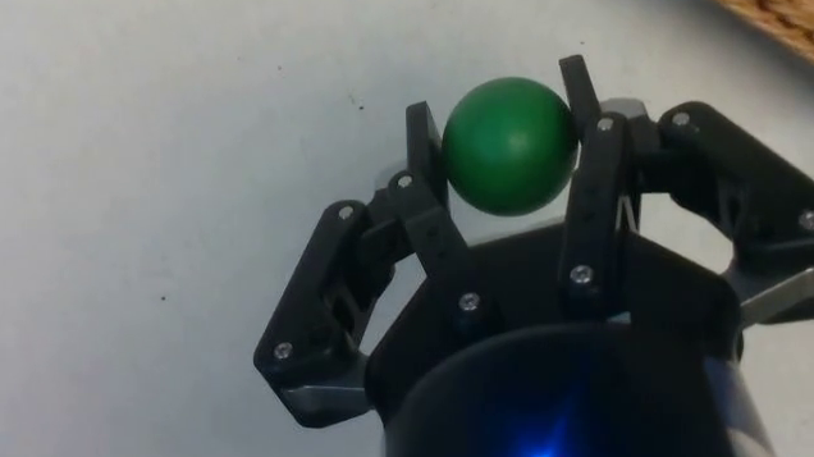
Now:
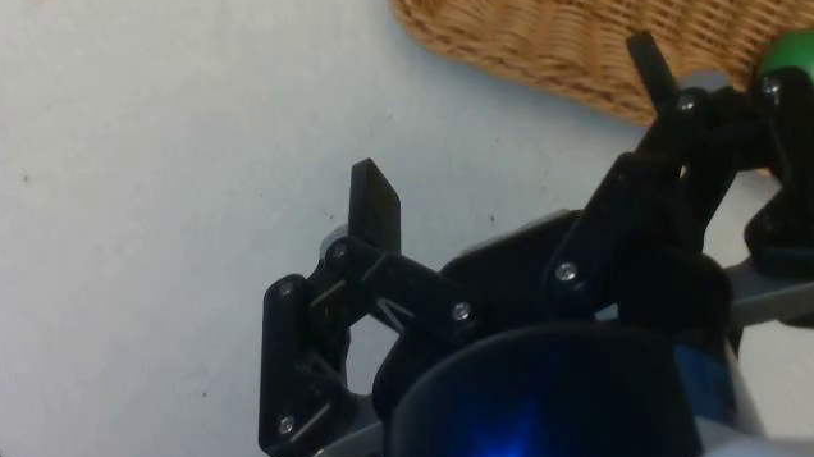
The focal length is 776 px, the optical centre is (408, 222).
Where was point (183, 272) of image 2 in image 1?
[163, 148]
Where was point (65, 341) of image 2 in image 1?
out of view
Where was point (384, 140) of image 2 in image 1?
[447, 21]
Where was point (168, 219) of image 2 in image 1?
[154, 80]
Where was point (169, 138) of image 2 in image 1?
out of view
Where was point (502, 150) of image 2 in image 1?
[585, 55]
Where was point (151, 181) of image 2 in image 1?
[140, 27]
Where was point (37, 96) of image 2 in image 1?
out of view
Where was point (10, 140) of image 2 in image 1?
out of view
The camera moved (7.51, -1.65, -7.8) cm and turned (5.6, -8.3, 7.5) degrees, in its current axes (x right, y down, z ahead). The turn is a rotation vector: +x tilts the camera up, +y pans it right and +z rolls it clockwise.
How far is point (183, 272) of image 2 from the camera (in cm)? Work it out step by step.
Same point in image 1: (163, 148)
Lens distortion: small
With the camera's turn undone = (163, 148) rotated by (-5.6, 8.3, -7.5) degrees = (280, 249)
Parallax in x = 280 - 183 = 97 px
Pixels from centre = 280 - 408 = -128 px
Depth = (focal length · move right - pixels from centre · move ahead) / parallax = (776 · 7.51 - (-128) · (-7.8)) / 97 = (5827.76 - 998.4) / 97 = 4829.36 / 97 = 49.8 cm
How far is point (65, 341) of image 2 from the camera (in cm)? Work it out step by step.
Same point in image 1: out of view, so can't triangulate
Estimated depth ≈ 53.7 cm
